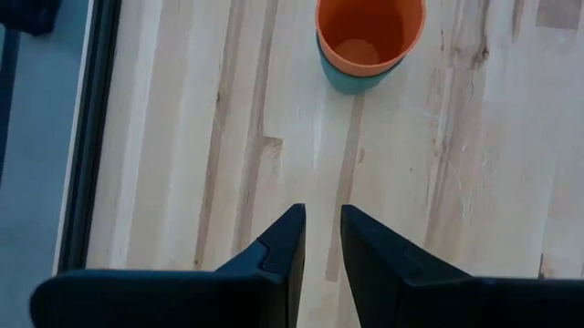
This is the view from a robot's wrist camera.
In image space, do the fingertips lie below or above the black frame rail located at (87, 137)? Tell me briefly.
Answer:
The fingertips appear below the black frame rail located at (87, 137) in the image.
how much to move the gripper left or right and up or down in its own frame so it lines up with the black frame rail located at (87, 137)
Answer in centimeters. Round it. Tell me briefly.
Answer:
You'd move 27 centimeters to the left and 3 centimeters down.
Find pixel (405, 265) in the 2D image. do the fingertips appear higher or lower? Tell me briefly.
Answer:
The fingertips are higher in the 2D image.
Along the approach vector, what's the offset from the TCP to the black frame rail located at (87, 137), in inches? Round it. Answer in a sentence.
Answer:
The axial distance from the jaws to the black frame rail located at (87, 137) is 10 inches.
